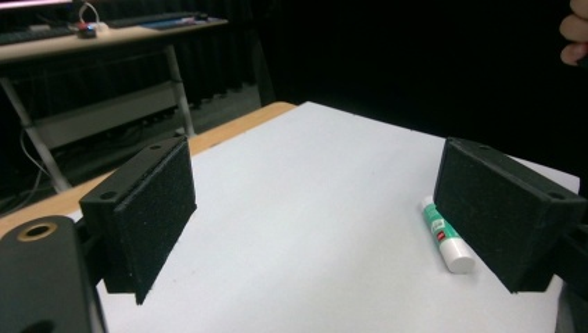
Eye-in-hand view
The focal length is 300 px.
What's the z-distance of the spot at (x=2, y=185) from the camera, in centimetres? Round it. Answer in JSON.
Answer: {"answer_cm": 147}
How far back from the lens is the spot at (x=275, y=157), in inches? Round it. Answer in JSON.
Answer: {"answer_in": 20}
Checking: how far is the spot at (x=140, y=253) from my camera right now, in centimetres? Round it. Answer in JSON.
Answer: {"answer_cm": 7}
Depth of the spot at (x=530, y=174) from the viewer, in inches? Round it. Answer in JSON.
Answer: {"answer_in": 3}
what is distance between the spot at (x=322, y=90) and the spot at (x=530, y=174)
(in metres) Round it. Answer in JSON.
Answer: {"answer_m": 1.36}
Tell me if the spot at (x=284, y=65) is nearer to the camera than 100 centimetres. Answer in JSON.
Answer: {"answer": false}
